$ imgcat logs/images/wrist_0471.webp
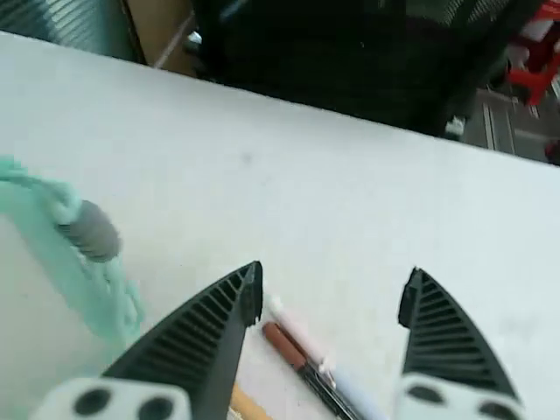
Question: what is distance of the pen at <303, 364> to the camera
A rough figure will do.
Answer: I'd say 284 millimeters.

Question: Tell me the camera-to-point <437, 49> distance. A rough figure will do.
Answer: 513 millimeters.

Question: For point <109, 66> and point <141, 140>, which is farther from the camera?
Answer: Point <109, 66> sits farther back.

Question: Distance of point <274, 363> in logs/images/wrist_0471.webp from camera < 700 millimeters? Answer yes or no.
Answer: Yes.

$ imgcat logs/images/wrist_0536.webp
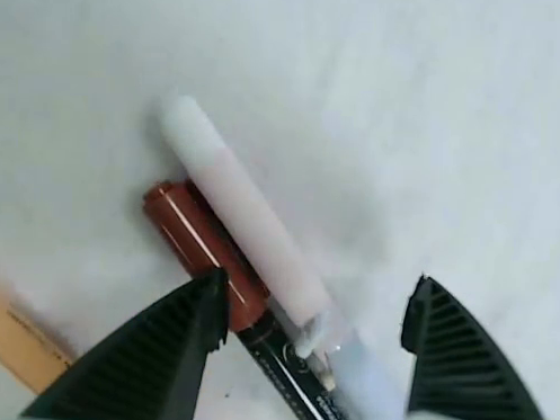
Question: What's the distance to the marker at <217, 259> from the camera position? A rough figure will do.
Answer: Looks like 135 millimeters.

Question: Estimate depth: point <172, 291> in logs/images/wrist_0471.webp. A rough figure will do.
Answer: Its depth is about 315 millimeters.

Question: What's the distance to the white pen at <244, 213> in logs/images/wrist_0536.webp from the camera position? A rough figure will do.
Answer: The depth is 132 millimeters.

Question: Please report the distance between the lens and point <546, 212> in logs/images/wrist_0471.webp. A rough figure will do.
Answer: Roughly 412 millimeters from the viewpoint.

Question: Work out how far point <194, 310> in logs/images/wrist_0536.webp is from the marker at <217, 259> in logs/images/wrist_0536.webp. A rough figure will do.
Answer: 25 millimeters or so.

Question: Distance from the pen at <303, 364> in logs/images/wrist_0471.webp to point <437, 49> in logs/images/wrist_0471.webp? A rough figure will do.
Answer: approx 433 millimeters

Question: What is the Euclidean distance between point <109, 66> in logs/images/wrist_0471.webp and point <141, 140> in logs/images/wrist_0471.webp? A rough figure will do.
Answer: Straight line: 132 millimeters.

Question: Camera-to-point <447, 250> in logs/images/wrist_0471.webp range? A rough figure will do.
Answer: Looks like 370 millimeters.

